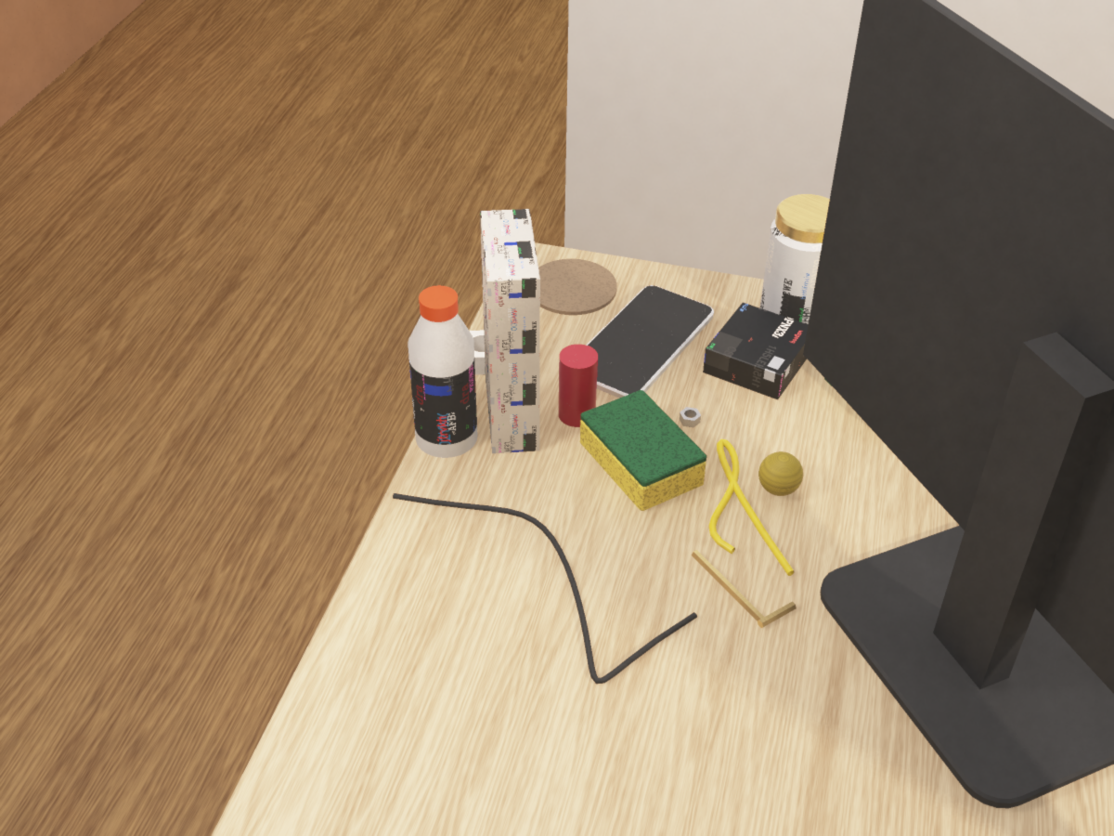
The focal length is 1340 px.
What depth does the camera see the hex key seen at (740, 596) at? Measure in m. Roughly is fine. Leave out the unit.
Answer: 1.0
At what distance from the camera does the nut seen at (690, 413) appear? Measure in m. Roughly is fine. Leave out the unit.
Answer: 1.2
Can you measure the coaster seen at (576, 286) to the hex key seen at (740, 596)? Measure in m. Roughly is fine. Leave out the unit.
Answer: 0.4
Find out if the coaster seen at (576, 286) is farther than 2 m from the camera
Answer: nope
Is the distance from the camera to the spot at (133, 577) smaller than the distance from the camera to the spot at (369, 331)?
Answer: yep
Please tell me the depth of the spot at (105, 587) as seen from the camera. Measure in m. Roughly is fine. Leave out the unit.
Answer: 2.2
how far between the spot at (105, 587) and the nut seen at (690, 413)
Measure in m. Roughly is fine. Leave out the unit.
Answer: 1.4
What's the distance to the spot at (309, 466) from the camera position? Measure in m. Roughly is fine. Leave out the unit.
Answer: 2.4
